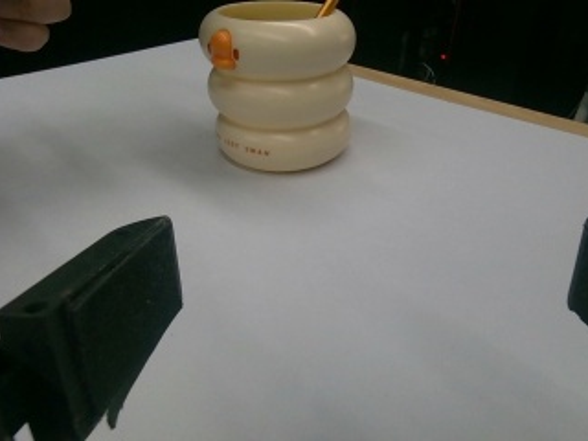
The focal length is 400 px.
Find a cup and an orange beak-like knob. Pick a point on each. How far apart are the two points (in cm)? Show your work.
Cup: at (278, 50), depth ≈ 23.0 cm
Orange beak-like knob: at (223, 52), depth ≈ 23.3 cm
Gap in the image plane ≈ 3.3 cm
Depth gap = 23.3 - 23.0 = 0.3 cm
Total distance = sqrt(gap in the image plane^2 + depth gap^2) = sqrt(3.3^2 + 0.3^2) = 3.3 cm
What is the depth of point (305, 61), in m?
0.239
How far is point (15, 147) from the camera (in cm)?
30.6
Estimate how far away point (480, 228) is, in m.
0.242
